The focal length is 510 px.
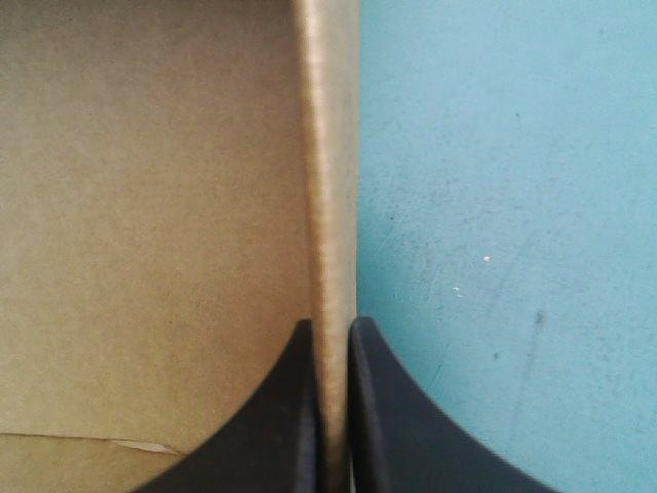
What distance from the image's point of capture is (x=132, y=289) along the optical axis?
19.8 cm

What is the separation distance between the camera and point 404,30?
397 mm

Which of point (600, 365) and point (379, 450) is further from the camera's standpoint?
point (600, 365)

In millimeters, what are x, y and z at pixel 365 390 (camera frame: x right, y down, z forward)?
(7, 29, 87)

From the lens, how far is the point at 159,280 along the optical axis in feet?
0.642

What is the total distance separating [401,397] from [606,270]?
0.307 metres

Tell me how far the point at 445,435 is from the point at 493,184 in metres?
0.311

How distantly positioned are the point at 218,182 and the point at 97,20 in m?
0.069

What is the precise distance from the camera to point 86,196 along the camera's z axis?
0.191m

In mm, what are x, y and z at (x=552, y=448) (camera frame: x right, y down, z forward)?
(141, 142, 321)

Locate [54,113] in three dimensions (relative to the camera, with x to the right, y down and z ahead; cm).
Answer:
(-9.9, -3.9, 18.6)

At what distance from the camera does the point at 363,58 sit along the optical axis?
397 millimetres

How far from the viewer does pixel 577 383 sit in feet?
1.072

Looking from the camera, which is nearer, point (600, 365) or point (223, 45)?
point (223, 45)

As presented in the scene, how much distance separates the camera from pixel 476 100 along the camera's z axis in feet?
1.235

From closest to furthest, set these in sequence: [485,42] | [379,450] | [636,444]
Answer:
[379,450], [636,444], [485,42]

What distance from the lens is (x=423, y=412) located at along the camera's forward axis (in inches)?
3.19

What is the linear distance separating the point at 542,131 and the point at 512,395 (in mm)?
183

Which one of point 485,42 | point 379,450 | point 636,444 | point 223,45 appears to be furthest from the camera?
point 485,42

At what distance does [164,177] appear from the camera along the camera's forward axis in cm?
18.5

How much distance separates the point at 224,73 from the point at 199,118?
0.018 meters

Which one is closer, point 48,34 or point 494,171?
point 48,34

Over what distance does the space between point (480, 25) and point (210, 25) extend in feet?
0.915
